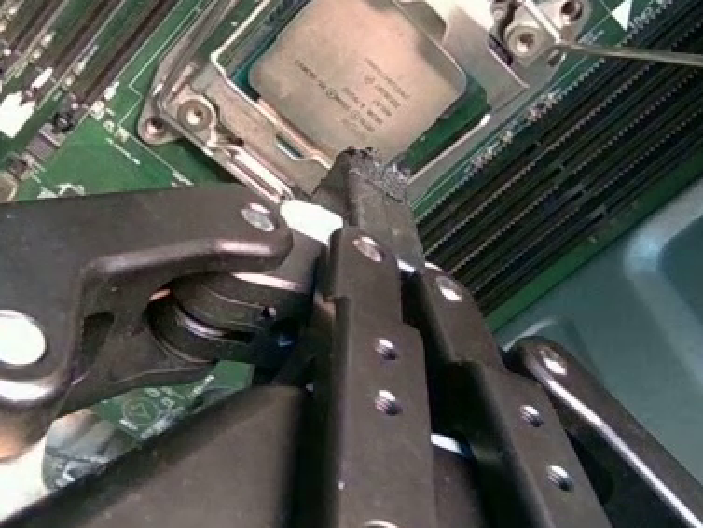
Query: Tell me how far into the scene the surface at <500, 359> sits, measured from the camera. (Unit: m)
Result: Maybe 0.120 m.
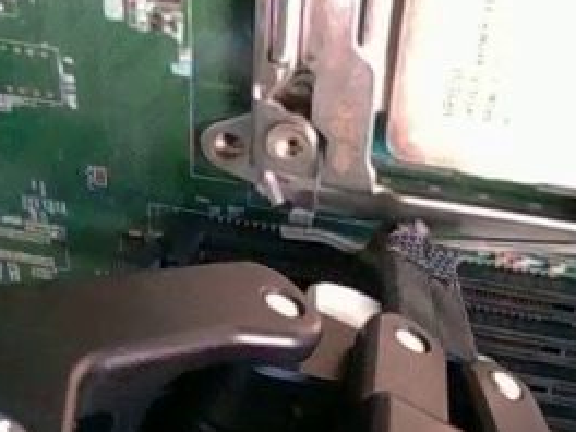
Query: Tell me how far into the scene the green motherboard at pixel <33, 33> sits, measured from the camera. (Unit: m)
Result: Maybe 0.155 m.
